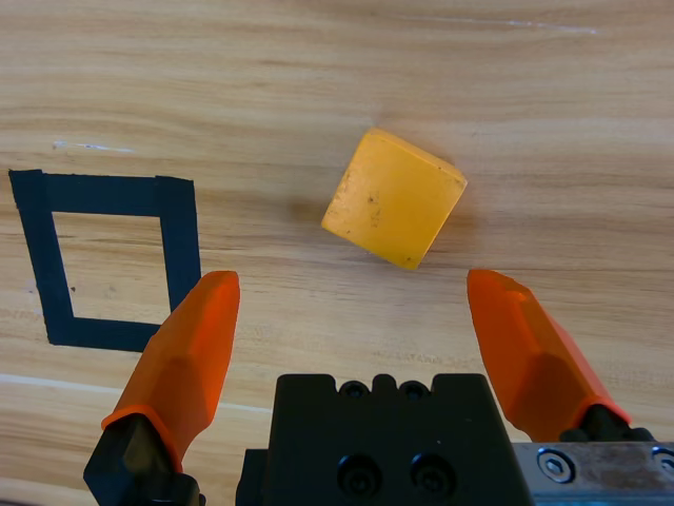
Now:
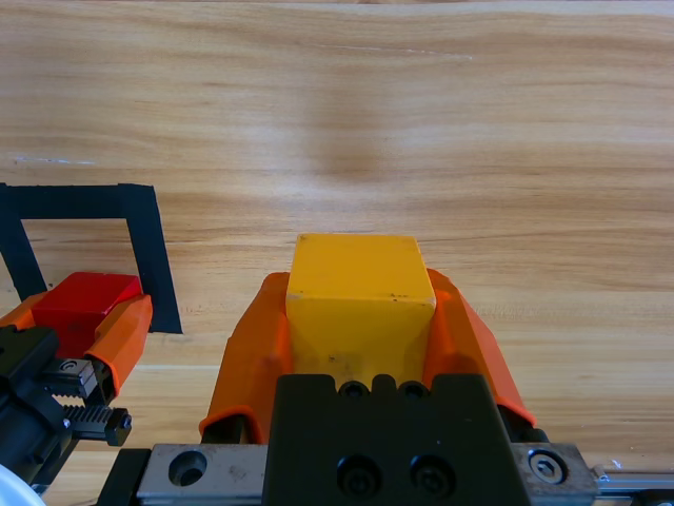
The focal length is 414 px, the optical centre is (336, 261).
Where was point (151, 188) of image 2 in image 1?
[190, 182]
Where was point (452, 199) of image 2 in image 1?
[555, 217]
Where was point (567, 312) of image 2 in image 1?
out of view
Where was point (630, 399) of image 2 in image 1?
out of view
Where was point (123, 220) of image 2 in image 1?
[157, 219]
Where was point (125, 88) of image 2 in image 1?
[175, 65]
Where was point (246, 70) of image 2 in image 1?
[311, 45]
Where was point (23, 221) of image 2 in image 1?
[54, 214]
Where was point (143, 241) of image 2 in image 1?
[176, 246]
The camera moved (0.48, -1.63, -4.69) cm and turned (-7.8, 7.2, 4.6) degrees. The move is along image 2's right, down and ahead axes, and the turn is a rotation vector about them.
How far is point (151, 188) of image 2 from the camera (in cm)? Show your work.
Same point in image 1: (190, 182)
Lens distortion: small
Without the rotation = (190, 182) rotated by (7.8, -7.2, -4.6) degrees = (113, 131)
Disparity in y = 131 − 188 = -57 px
Pixels from centre = 131 − 261 = -130 px
Depth = (focal length × move down − pixels from centre × move ahead) / disparity = (414 × (-1.63) − (-130) × (-4.69)) / (-57) = (-674.82 − 609.7) / (-57) = -1284.52 / (-57) = 22.5 cm
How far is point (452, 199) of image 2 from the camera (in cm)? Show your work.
Same point in image 1: (555, 217)
Lens distortion: small
Without the rotation = (555, 217) rotated by (7.8, -7.2, -4.6) degrees = (491, 148)
Disparity in y = 148 − 199 = -51 px
Pixels from centre = 148 − 261 = -113 px
Depth = (focal length × move down − pixels from centre × move ahead) / disparity = (414 × (-1.63) − (-113) × (-4.69)) / (-51) = (-674.82 − 529.97) / (-51) = -1204.79 / (-51) = 23.6 cm
